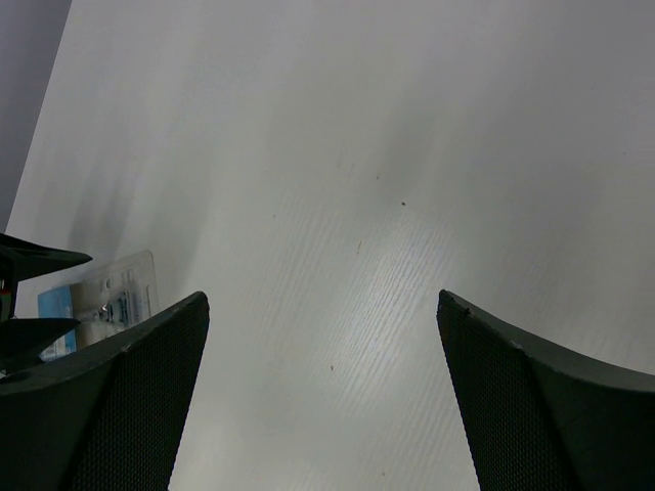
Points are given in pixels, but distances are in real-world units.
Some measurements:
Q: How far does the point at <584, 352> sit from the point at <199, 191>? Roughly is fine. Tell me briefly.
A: Close to 340 mm.
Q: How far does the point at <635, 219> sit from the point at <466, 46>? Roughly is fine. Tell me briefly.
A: Close to 155 mm.
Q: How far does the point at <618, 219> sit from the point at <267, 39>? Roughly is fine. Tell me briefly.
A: Close to 311 mm.
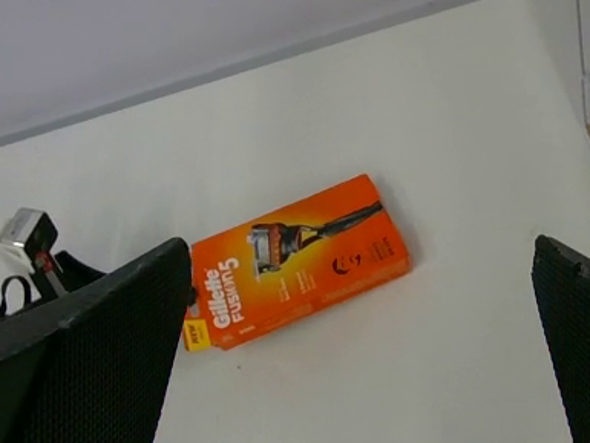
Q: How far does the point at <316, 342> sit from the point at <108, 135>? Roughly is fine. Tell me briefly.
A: Close to 425 mm.
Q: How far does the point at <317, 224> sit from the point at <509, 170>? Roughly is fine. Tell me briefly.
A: Close to 179 mm.
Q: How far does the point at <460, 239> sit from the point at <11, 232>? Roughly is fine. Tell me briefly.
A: Close to 389 mm.
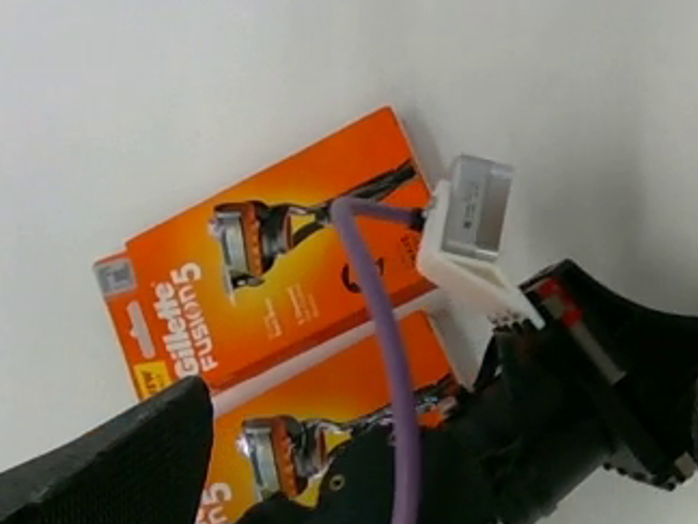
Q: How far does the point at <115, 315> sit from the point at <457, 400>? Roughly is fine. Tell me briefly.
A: Close to 240 mm.
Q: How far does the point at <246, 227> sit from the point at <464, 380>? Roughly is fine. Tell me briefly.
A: Close to 150 mm.
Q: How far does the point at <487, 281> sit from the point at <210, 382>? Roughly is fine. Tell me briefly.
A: Close to 203 mm.
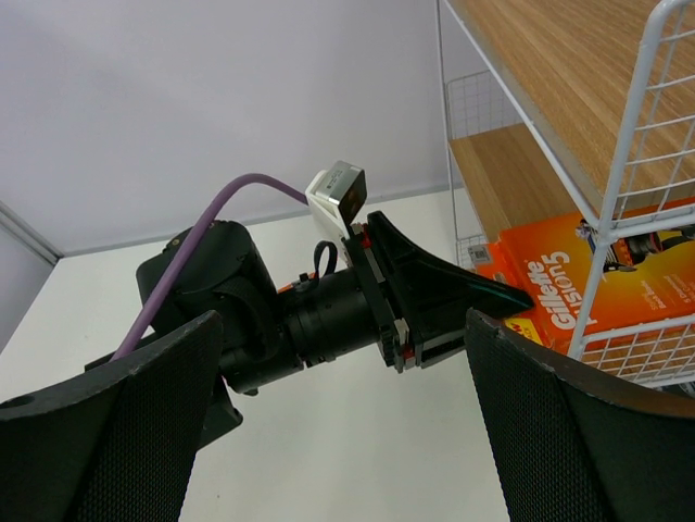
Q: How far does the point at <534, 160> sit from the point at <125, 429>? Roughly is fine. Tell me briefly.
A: Close to 413 mm.
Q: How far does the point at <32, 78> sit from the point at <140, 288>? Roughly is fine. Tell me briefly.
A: Close to 672 mm.
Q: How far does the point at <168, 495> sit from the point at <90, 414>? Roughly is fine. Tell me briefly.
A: Close to 45 mm.
